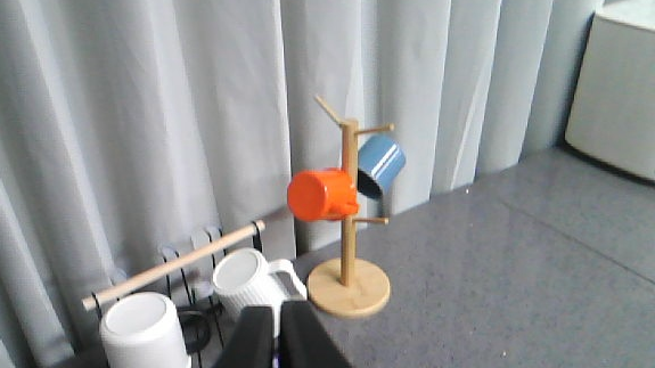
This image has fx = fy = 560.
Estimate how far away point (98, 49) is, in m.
0.665
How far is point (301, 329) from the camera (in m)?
0.101
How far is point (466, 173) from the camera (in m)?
1.097
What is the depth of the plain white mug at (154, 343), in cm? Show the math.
Physical size: about 8.6 cm
Edge pixels: (107, 358), (182, 335)
Size in pixels = sqrt((182 - 107)^2 + (358 - 335)^2) = 78 px
Depth = focal length * physical size / size in pixels = 560 * 8.6 / 78 = 61.7 cm
